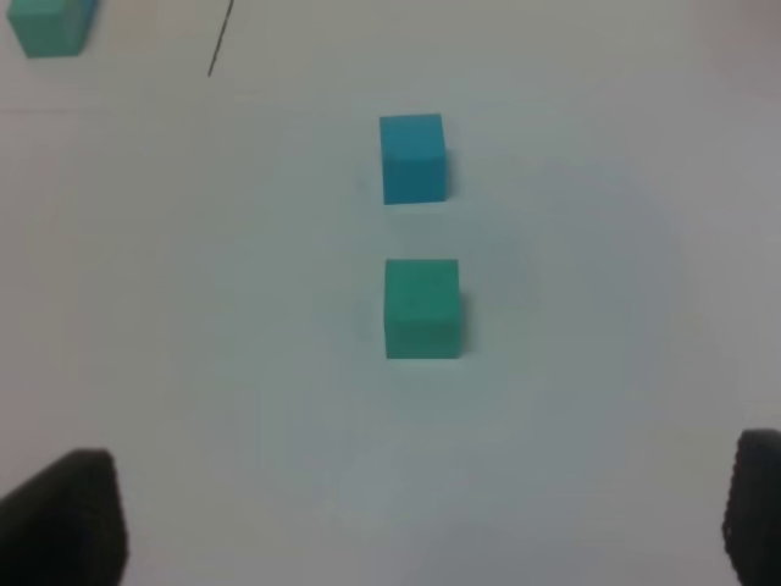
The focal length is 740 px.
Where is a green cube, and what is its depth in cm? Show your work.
Pixel: (424, 309)
Opposite edges: (423, 259), (423, 358)
Size in pixels = 358 − 259 = 99 px
Actual size ≈ 5.4 cm
Depth = focal length × actual size ÷ size in pixels = 740 × 5.4 ÷ 99 = 40.4 cm
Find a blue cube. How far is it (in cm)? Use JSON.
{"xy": [414, 158], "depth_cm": 45.6}
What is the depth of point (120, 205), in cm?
48.7
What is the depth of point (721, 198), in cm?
49.0
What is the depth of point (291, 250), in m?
0.462
